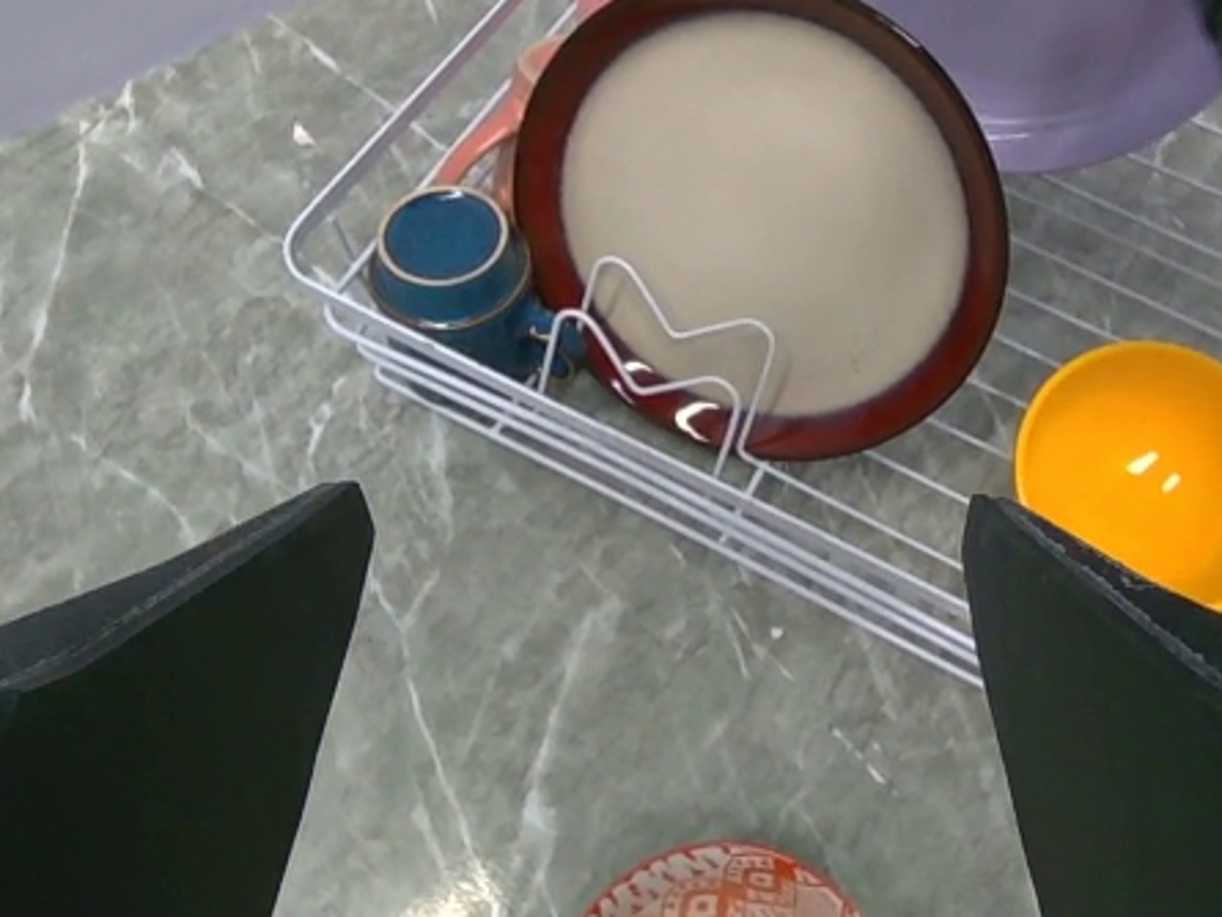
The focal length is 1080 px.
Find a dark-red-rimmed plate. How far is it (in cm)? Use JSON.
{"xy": [742, 138], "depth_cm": 42.6}
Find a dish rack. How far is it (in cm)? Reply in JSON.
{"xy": [1157, 245], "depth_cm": 58.1}
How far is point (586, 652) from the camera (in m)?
0.449
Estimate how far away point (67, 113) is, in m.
0.562
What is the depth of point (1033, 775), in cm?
12.0
